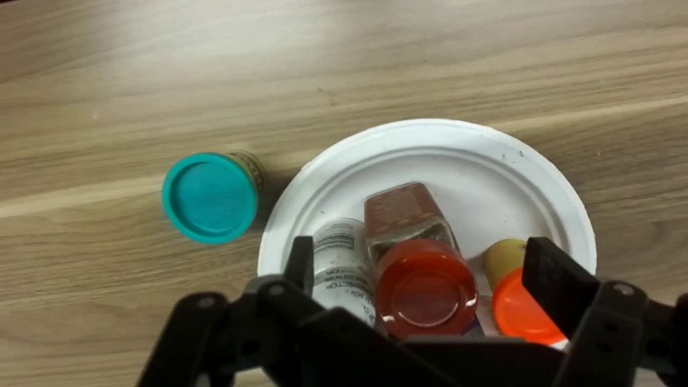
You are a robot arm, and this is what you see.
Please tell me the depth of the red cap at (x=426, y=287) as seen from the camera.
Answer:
6.4 inches or so.
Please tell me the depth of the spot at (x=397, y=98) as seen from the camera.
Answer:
9.7 inches or so.
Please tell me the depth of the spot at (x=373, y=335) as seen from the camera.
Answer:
3.5 inches or so.
